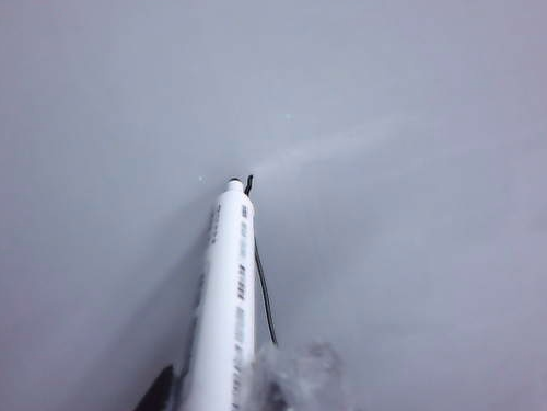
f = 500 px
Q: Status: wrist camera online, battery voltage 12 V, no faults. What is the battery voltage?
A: The battery voltage is 12 V.
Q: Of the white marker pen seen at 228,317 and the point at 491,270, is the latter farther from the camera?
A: Yes.
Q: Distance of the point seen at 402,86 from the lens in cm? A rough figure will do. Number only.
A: 16
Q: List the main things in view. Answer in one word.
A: Marker
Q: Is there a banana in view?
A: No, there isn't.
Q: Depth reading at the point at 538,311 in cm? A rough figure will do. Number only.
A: 18
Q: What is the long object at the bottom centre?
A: A white marker pen
